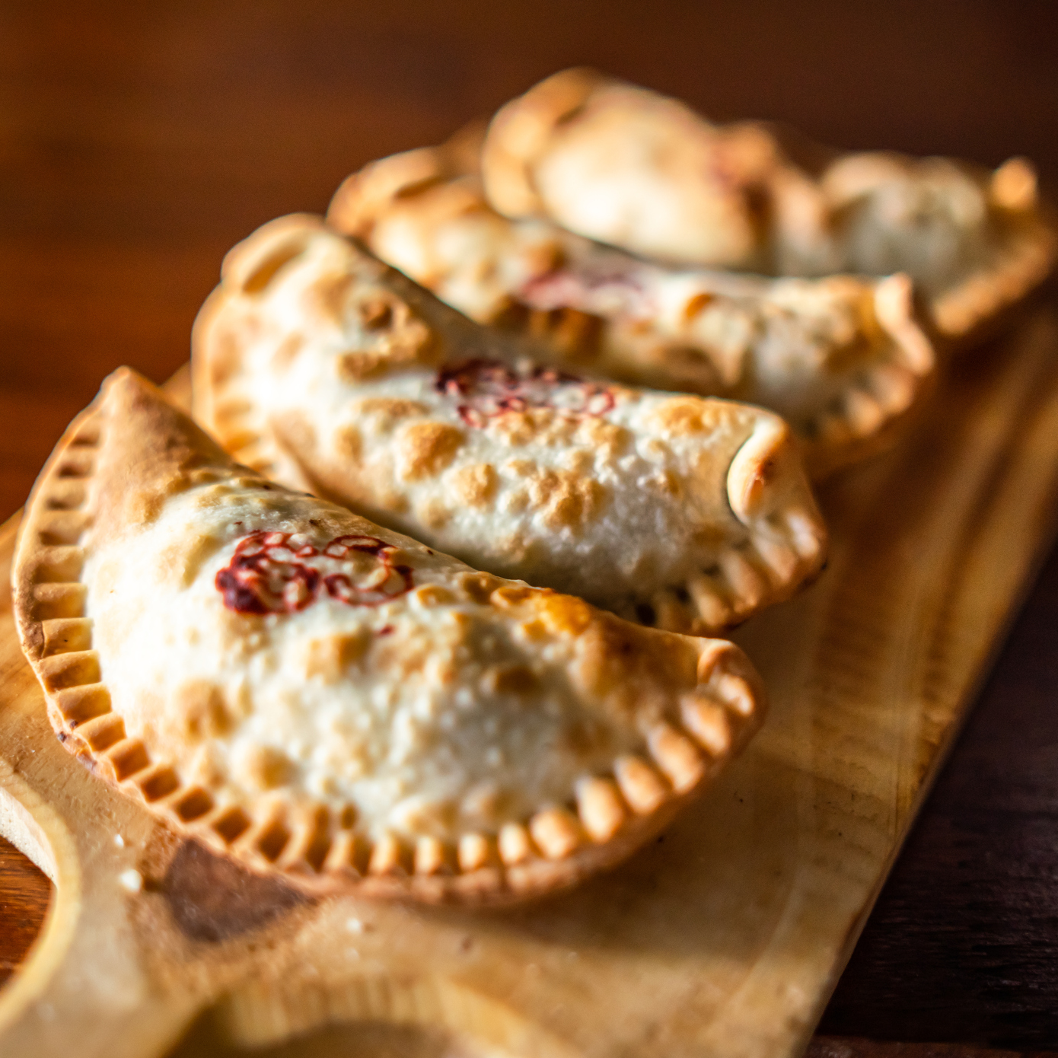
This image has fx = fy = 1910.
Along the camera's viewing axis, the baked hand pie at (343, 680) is 12.1 inches out.
